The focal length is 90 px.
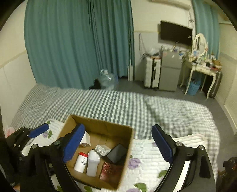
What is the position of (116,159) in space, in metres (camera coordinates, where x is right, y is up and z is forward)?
(-0.008, -0.188, 0.238)

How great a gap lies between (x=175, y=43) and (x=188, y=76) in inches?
28.89

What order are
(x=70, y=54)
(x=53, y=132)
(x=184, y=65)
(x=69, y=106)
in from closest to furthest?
(x=53, y=132), (x=69, y=106), (x=70, y=54), (x=184, y=65)

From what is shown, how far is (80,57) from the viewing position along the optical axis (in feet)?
4.791

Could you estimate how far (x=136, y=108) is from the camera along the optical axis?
16.09 inches

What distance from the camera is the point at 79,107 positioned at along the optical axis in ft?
1.458

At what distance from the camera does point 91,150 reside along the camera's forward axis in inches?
10.23

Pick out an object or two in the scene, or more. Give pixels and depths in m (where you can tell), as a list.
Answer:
- floral quilt (149, 154): 0.260 m
- grey checked bedsheet (170, 115): 0.362 m
- open cardboard box (126, 149)
- white charger block (86, 139): 0.287 m
- black case (116, 154): 0.249 m
- translucent white bottle (93, 164): 0.233 m

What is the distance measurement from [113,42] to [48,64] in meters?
1.463

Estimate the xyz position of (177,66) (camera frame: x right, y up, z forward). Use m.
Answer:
(1.086, 0.607, 1.348)

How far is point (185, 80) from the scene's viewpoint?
1618 millimetres

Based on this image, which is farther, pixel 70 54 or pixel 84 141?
pixel 70 54

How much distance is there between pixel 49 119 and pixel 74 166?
296 mm

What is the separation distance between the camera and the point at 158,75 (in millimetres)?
1533

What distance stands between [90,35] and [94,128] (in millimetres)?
2081

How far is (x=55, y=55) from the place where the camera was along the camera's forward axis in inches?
36.77

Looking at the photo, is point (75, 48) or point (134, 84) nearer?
point (75, 48)

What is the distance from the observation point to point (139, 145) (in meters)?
0.294
